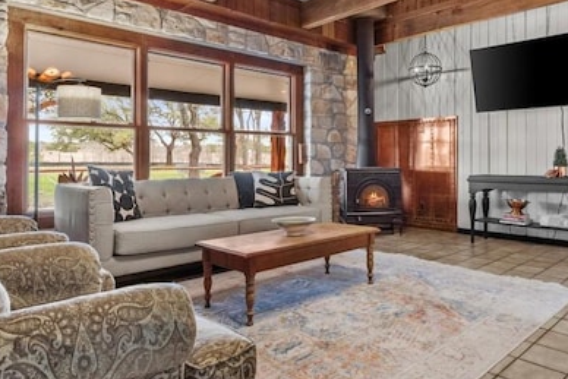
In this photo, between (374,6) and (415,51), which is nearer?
(374,6)

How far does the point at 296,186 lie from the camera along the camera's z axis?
4845 millimetres

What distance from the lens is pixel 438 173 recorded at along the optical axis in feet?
18.8

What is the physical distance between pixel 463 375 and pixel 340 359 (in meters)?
0.60

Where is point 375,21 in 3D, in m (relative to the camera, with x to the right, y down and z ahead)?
(1.29, -2.36, 5.79)

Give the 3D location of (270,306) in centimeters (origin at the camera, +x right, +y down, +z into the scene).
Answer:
(-7, 78, 301)

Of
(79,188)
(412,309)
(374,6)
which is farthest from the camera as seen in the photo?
(374,6)

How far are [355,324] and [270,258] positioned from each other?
65 cm

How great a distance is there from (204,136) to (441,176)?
314 centimetres

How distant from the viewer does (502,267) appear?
3.75m

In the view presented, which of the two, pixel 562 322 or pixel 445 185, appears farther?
pixel 445 185

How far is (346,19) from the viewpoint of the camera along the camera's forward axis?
5.82 meters

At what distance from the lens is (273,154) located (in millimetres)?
5647

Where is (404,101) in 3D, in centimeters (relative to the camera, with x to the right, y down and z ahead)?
(178, -129, 610)

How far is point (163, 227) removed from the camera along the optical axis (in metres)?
3.58

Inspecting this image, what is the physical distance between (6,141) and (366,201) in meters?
3.67

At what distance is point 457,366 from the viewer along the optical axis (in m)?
2.08

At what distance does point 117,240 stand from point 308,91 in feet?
10.4

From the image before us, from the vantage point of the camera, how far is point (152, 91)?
15.4ft

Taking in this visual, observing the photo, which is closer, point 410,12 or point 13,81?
point 13,81

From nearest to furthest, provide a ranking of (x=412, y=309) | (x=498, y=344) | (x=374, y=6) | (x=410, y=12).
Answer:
1. (x=498, y=344)
2. (x=412, y=309)
3. (x=374, y=6)
4. (x=410, y=12)

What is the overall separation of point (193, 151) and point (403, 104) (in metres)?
3.07

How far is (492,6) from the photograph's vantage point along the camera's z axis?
15.1 feet
